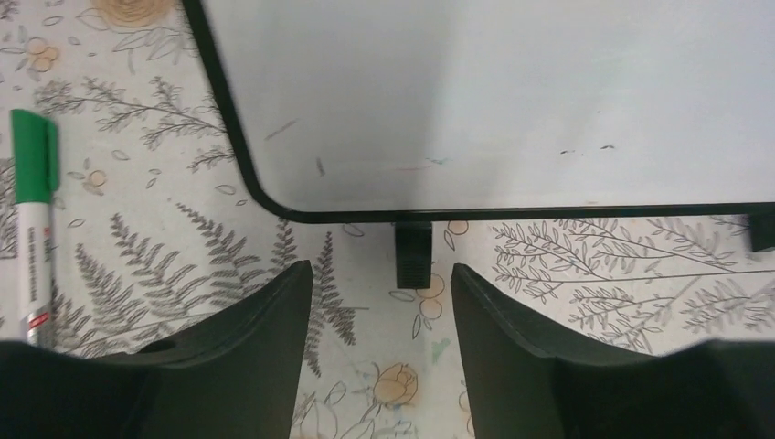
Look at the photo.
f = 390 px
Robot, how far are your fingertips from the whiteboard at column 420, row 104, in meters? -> The whiteboard at column 420, row 104 is 0.067 m away.
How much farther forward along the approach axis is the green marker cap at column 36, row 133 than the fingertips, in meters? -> Looks like 0.057 m.
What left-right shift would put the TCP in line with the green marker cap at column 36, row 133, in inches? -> Roughly 6.0 in left.
